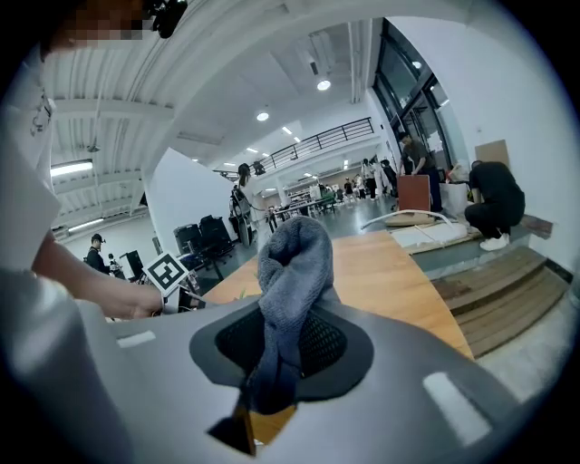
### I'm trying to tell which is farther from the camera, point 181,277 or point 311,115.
point 311,115

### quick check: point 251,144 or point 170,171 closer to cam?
point 170,171

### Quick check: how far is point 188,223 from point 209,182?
1.88 m

